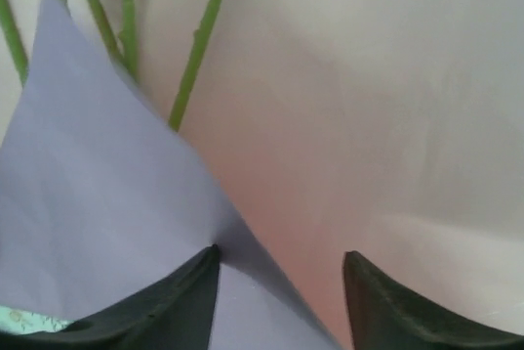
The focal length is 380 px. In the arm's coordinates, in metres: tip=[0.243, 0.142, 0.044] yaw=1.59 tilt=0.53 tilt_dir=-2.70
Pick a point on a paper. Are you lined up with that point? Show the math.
Paper: at (98, 200)
Going straight down, the gripper lands at: (298, 223)
Gap right in the picture ≈ -0.107 m
Gap up in the picture ≈ 0.002 m
Picture right, in the arm's axes = (cos(yaw), sin(yaw)) = (cos(1.59), sin(1.59)) = (-0.019, 1.000)
Picture up, in the arm's axes = (-sin(yaw), cos(yaw)) = (-1.000, -0.019)
Move = gap right × picture right + gap up × picture up = -0.107 × (-0.019, 1.000) + 0.002 × (-1.000, -0.019) = (0.000, -0.107) m
Goal = tip + move = (0.243, 0.142) + (0.000, -0.107) = (0.243, 0.035) m
Distance to move = √(0.000² + (-0.107)²) = 0.107 m
Lined up (within 0.02 m)? 0.107 ≥ 0.02, so no
